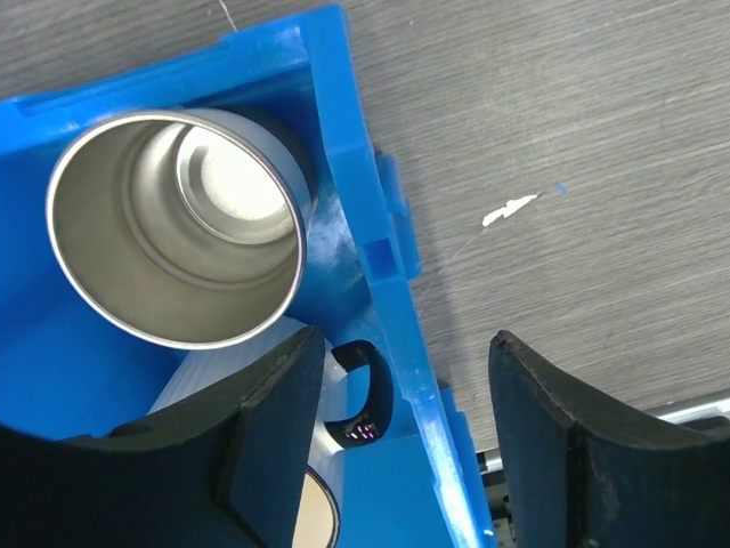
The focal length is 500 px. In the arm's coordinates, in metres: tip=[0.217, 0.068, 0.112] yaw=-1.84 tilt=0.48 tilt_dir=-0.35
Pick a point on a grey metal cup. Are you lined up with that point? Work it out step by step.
Grey metal cup: pixel (181, 200)
Where the gripper would land: (402, 340)
Gap right in the image ≈ -0.092 m
Gap up in the image ≈ 0.025 m
Image right, in the arm's axes = (cos(yaw), sin(yaw)) = (cos(-1.84), sin(-1.84)) = (-0.266, -0.964)
Image up, in the arm's axes = (-sin(yaw), cos(yaw)) = (0.964, -0.266)
Move = gap right × image right + gap up × image up = -0.092 × (-0.266, -0.964) + 0.025 × (0.964, -0.266) = (0.049, 0.082) m
Goal = tip + move = (0.217, 0.068) + (0.049, 0.082) = (0.266, 0.150) m
Length of the move = √(0.049² + 0.082²) = 0.096 m
Lined up (within 0.02 m)? 0.096 ≥ 0.02, so no
